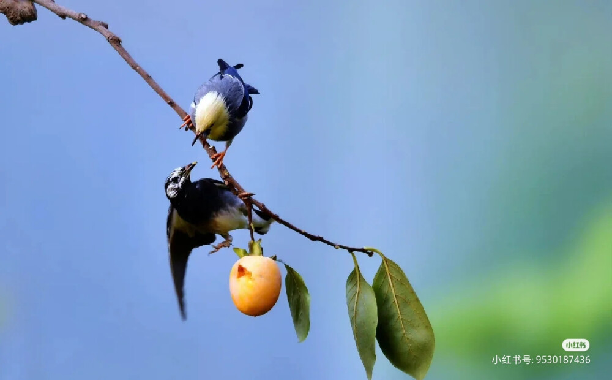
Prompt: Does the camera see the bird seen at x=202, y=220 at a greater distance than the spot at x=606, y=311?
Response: No

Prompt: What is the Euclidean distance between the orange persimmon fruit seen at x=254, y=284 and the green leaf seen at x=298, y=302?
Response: About 101mm

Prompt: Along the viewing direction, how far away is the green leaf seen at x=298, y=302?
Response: About 920mm

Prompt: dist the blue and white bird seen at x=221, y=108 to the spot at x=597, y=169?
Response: About 575mm

